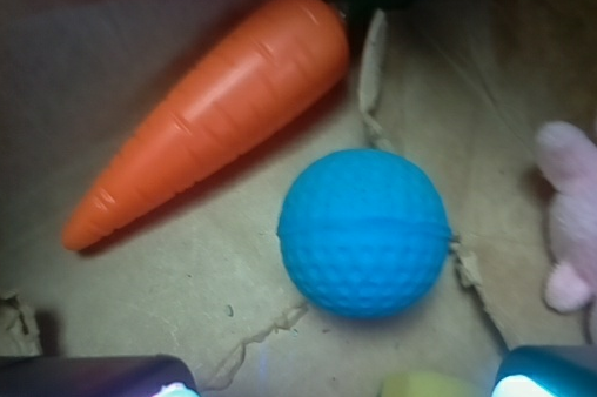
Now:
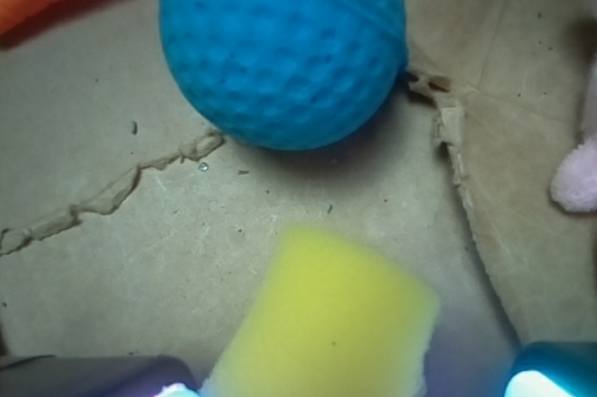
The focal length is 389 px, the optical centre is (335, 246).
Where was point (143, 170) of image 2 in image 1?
[247, 345]
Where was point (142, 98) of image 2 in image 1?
[232, 285]
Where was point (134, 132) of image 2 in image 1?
[231, 314]
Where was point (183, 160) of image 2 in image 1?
[277, 330]
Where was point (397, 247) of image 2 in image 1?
[451, 364]
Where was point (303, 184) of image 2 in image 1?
[373, 331]
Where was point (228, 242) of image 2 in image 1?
[327, 390]
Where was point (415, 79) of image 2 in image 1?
hidden
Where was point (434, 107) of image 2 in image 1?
[450, 254]
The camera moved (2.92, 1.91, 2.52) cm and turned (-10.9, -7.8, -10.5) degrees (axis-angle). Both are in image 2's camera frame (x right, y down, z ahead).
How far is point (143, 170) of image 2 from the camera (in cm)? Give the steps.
In image 1: (247, 345)
Lens distortion: small
With the camera's turn undone = (247, 345) rotated by (10.9, 7.8, 10.5) degrees = (294, 256)
Disparity in x = 294 - 143 = 151 px
Pixels from centre = 294 - 335 = -41 px
Depth = (focal length × move right - pixels from centre × move ahead) / disparity = (389 × 2.92 - (-41) × 2.52) / 151 = (1135.88 - (-103.32)) / 151 = 1239.2 / 151 = 8.2 cm
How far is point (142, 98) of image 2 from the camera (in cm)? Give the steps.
In image 1: (232, 285)
Lens distortion: small
With the camera's turn undone = (232, 285) rotated by (10.9, 7.8, 10.5) degrees = (288, 197)
Disparity in x = 288 - 142 = 146 px
Pixels from centre = 288 - 335 = -47 px
Depth = (focal length × move right - pixels from centre × move ahead) / disparity = (389 × 2.92 - (-47) × 2.52) / 146 = (1135.88 - (-118.44)) / 146 = 1254.32 / 146 = 8.6 cm
